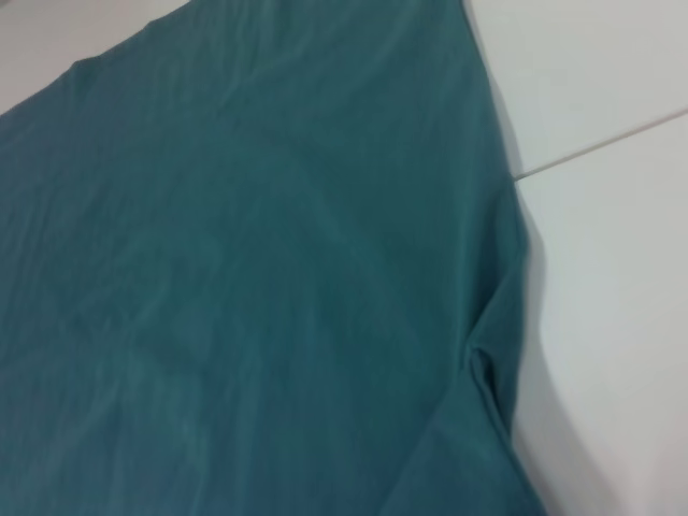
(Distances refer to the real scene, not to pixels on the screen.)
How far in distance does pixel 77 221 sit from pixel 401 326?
294 millimetres

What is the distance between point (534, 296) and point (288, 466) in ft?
0.415

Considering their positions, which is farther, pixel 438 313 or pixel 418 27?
pixel 418 27

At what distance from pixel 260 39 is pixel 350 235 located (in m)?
0.225

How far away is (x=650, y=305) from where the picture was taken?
24.4 centimetres

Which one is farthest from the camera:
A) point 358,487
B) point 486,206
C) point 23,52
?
point 23,52

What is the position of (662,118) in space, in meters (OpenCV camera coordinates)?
(0.135, -0.061, 0.284)

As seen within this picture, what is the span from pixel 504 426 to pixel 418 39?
0.246 m

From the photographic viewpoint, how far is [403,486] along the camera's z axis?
0.822ft

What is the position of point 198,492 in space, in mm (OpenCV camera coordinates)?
(-69, 105, 297)

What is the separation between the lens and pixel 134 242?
1.403 ft

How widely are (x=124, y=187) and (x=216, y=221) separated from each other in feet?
0.372

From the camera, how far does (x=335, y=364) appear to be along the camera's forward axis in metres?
0.297

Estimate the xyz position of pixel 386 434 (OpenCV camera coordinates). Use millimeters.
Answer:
(15, 71, 266)

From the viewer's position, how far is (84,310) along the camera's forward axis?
41.5 centimetres

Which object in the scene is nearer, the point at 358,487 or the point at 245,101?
the point at 358,487

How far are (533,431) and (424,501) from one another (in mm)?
48

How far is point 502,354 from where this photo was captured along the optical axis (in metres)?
0.259

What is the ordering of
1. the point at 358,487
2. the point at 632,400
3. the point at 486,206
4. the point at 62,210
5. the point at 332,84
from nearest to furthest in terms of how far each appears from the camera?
the point at 632,400
the point at 358,487
the point at 486,206
the point at 332,84
the point at 62,210

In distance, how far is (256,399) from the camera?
12.16 inches

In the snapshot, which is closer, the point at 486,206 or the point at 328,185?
the point at 486,206

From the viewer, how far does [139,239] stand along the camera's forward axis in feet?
1.404

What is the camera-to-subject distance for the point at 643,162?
277 millimetres
